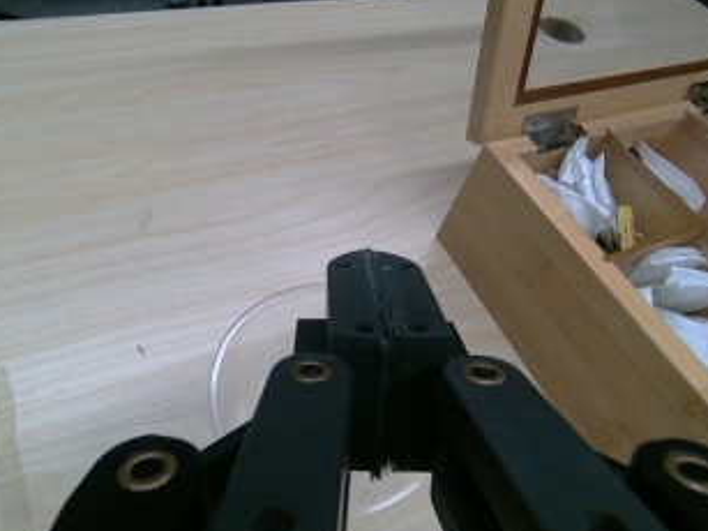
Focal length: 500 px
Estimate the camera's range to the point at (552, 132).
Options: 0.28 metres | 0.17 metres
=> 0.28 metres
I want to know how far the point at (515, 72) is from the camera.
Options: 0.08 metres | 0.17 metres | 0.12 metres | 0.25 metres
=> 0.25 metres
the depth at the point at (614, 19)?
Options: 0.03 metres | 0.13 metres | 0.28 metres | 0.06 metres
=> 0.28 metres
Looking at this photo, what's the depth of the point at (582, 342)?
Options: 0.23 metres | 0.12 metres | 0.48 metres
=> 0.23 metres
